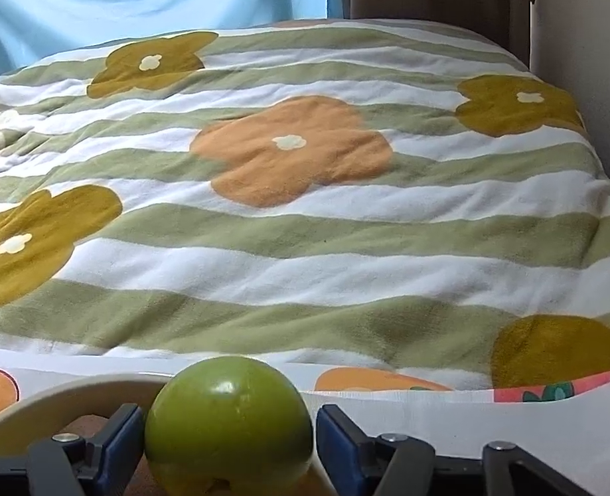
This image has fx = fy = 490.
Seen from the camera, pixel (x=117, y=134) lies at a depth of 77.6 cm.
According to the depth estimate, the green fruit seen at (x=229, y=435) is 11.5 cm from the camera.
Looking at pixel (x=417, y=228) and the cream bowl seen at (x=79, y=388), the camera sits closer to the cream bowl seen at (x=79, y=388).
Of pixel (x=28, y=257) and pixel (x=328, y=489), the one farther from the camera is pixel (x=28, y=257).
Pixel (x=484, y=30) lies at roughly 115.8 cm from the camera.
